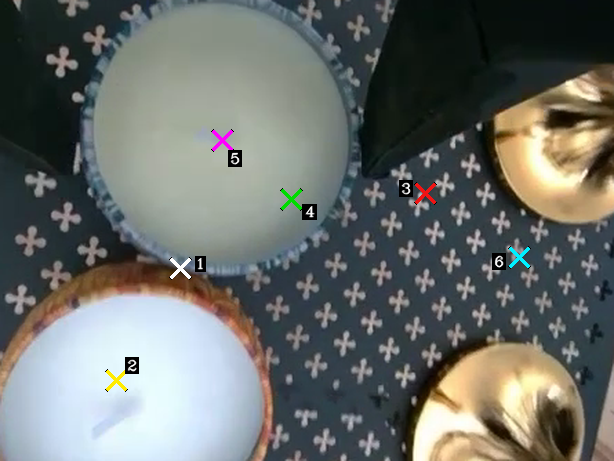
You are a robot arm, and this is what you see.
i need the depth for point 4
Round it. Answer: Point 4 sits about 0.10 meters away.
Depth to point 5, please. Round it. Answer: Depth: 0.10 meters.
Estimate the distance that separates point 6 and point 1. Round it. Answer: ~0.12 meters
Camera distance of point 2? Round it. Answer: Maybe 0.09 meters.
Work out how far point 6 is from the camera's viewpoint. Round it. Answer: The depth is 0.16 meters.
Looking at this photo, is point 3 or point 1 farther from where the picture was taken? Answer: Point 3 is further away.
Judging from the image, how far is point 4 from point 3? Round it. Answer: About 0.06 meters apart.
